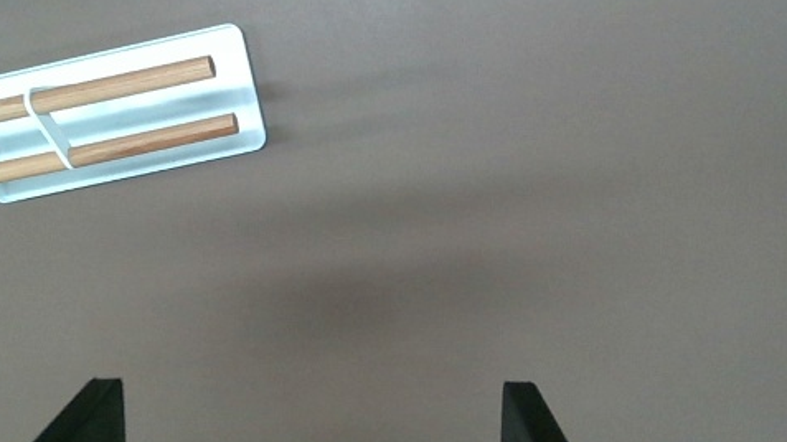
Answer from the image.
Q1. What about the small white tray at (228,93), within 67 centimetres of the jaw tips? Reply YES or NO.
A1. YES.

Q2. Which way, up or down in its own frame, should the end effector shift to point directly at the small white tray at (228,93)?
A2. Up.

